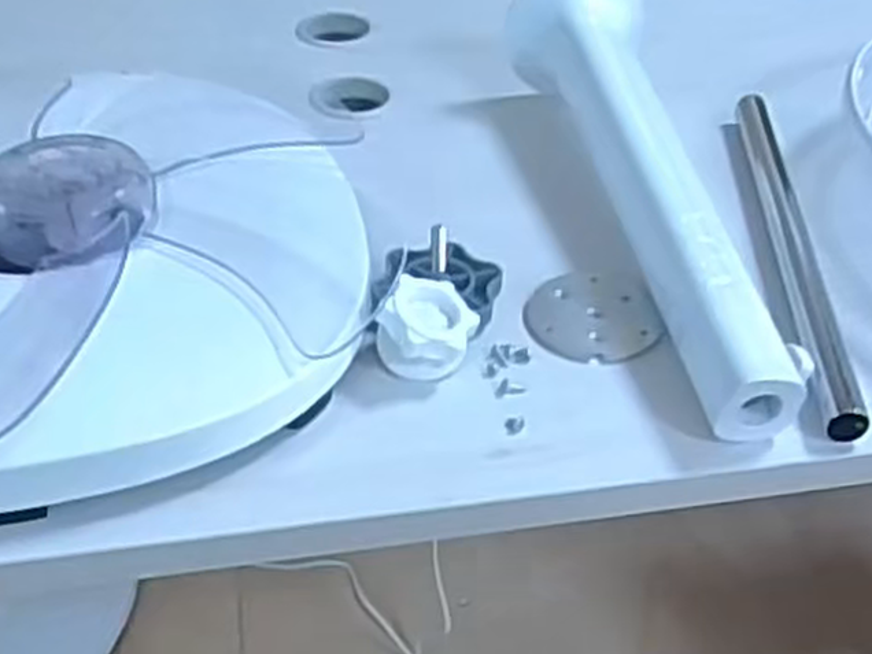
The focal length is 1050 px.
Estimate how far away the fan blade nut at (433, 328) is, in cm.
59.5
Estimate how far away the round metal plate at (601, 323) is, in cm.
64.3
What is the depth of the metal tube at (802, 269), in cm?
69.0
